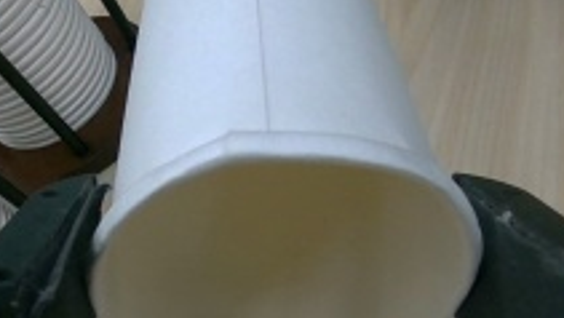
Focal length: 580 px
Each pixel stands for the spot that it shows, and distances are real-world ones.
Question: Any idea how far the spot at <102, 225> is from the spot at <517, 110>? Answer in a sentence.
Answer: The estimated distance from the spot at <517, 110> to the spot at <102, 225> is 0.196 metres.

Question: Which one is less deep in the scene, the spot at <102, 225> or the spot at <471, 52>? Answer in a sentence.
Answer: Of the spot at <102, 225> and the spot at <471, 52>, the one in front from the camera's view is the spot at <102, 225>.

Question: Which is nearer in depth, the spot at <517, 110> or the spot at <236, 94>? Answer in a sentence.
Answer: Between the spot at <517, 110> and the spot at <236, 94>, the one more in the foreground is the spot at <236, 94>.

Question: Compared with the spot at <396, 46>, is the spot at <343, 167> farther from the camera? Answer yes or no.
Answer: no

